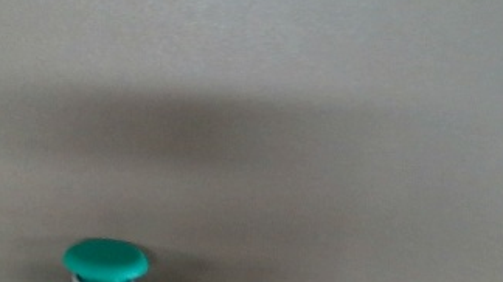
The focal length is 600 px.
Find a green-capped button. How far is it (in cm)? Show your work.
Pixel: (104, 262)
Endpoints: (64, 264), (148, 264)
Span in the image = 148 - 64 = 84 px
Actual span ≈ 3.7 cm
Distance = focal length * actual span / span in the image = 600 * 3.7 / 84 = 26.4 cm
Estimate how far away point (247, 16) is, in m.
0.263
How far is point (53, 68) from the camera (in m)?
0.272
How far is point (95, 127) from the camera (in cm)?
27.8
